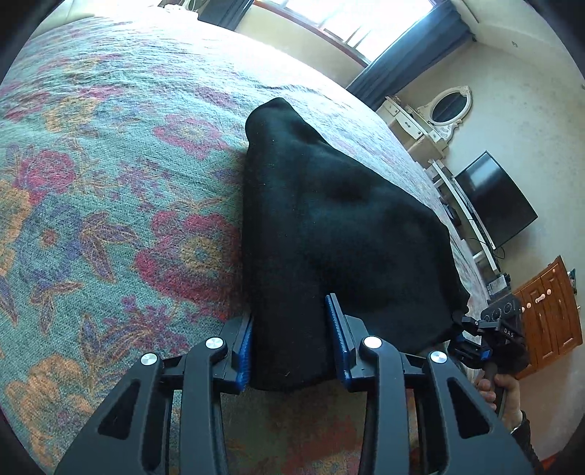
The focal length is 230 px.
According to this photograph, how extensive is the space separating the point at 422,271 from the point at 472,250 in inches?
71.81

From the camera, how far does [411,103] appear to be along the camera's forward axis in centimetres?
238.1

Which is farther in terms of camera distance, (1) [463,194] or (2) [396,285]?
(1) [463,194]

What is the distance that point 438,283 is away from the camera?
0.21m

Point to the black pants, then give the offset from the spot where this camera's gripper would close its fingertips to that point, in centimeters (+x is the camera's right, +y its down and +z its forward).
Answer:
(329, 219), offset (2.4, -5.0, 1.6)

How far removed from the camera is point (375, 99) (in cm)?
245.5

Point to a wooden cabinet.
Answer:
(548, 311)

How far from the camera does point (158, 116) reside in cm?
16.7

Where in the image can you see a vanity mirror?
(448, 108)

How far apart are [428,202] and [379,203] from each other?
22.56 inches

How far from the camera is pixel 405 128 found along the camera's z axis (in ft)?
6.79

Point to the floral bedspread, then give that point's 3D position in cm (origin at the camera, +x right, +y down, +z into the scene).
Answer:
(110, 183), at (-12.3, -4.0, 10.9)

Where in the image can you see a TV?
[497,199]

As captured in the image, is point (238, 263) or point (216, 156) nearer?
point (238, 263)

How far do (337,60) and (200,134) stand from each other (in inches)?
122.65

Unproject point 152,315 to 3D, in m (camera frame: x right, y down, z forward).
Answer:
(-0.070, 0.036, 0.092)

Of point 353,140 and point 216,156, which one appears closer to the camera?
point 216,156

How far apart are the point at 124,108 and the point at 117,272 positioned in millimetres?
181

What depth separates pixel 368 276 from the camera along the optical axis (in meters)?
0.14

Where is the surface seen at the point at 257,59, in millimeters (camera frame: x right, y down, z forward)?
(-113, -572, 516)

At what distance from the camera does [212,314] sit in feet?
0.37

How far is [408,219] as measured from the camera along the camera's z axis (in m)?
0.21
